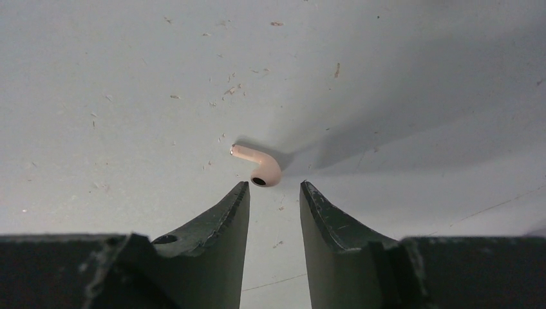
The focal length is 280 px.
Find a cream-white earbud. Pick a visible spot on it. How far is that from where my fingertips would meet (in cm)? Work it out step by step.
Where the fingertips would meet: at (274, 187), depth ≈ 14.9 cm
Cream-white earbud: at (266, 176), depth ≈ 15.5 cm
Forward = object depth - fingertip depth = 15.5 - 14.9 = 0.6 cm
Right of the fingertips ≈ -0.5 cm
Down from the fingertips ≈ -0.5 cm
Distance = √(forward² + right² + down²) = √(0.6² + (-0.5)² + (-0.5)²) = 0.9 cm
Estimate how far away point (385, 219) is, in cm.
17.2
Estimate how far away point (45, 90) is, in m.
0.139
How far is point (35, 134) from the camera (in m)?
0.147
